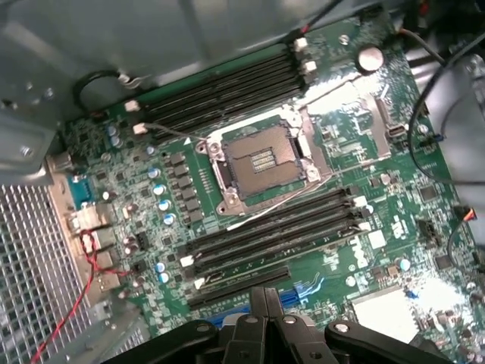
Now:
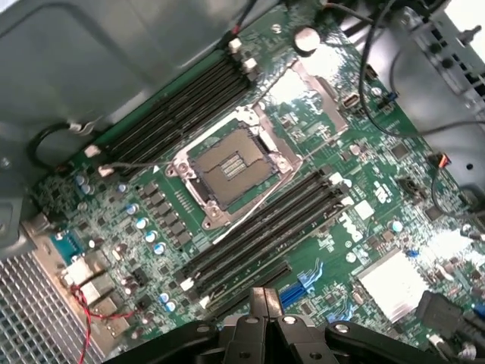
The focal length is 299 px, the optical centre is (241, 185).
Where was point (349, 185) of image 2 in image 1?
[371, 211]
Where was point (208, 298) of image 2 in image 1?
[203, 280]
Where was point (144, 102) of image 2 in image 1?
[194, 74]
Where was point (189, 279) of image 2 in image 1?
[190, 257]
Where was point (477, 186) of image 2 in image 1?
out of view
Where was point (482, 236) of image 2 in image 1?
[483, 297]
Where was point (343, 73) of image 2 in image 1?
[396, 102]
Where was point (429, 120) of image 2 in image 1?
[465, 172]
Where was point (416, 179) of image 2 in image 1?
[436, 224]
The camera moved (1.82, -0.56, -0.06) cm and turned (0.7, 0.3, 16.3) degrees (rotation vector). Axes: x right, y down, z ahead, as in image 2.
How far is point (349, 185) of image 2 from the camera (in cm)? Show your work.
Same point in image 1: (371, 211)
Lens distortion: small
Corrected for the turn = (371, 211) rotated by (-0.7, -0.3, -16.3) degrees = (372, 177)
Shift in x = 372 - 349 = 23 px
Pixels from centre = 372 - 241 = 131 px
Depth = (focal length * move right - pixels from centre * move ahead) / shift = (299 * 1.82 - 131 * (-0.06)) / 23 = (544.18 - (-7.86)) / 23 = 552.04 / 23 = 24.0 cm
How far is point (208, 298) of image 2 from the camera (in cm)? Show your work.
Same point in image 1: (203, 280)
Lens distortion: small
Corrected for the turn = (203, 280) rotated by (-0.7, -0.3, -16.3) degrees = (230, 291)
Shift in x = 230 - 208 = 22 px
Pixels from centre = 230 - 241 = -11 px
Depth = (focal length * move right - pixels from centre * move ahead) / shift = (299 * 1.82 - (-11) * (-0.06)) / 22 = (544.18 - 0.66) / 22 = 543.52 / 22 = 24.7 cm
